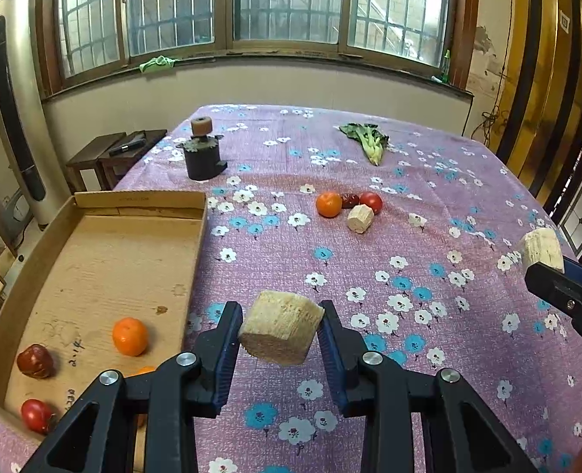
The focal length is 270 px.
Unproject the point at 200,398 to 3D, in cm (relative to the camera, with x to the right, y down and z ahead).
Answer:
(-2.6, 4.7, 6.4)

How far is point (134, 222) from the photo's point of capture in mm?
299

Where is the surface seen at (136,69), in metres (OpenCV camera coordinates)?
(-0.839, -0.937, 1.069)

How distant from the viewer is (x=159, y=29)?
3.572 ft

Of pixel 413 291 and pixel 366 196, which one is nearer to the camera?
pixel 413 291

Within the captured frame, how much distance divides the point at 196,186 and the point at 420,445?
402 millimetres

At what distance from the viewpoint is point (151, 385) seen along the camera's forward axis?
61 millimetres

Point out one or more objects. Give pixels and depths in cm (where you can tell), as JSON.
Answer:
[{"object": "cardboard tray", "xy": [89, 211], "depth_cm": 29.2}, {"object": "red date", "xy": [35, 360]}, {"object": "low wooden stool", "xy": [117, 153], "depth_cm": 108.9}, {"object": "dark grinder-like jar", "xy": [202, 153], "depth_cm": 36.7}, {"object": "tomato", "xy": [35, 415]}, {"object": "pale cut sugarcane chunk", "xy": [279, 328], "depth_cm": 9.4}]

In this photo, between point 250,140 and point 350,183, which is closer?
point 350,183

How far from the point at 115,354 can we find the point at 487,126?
1.816 metres

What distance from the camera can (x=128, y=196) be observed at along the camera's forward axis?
28.8 cm

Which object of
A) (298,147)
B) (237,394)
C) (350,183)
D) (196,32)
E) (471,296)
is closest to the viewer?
(237,394)

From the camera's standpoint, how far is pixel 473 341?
0.212m

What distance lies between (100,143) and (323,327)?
1.676 meters

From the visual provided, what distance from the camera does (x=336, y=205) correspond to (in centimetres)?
33.0

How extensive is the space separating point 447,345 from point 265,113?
0.643 m

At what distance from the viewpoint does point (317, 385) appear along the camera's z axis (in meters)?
0.185

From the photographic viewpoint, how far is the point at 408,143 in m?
0.569
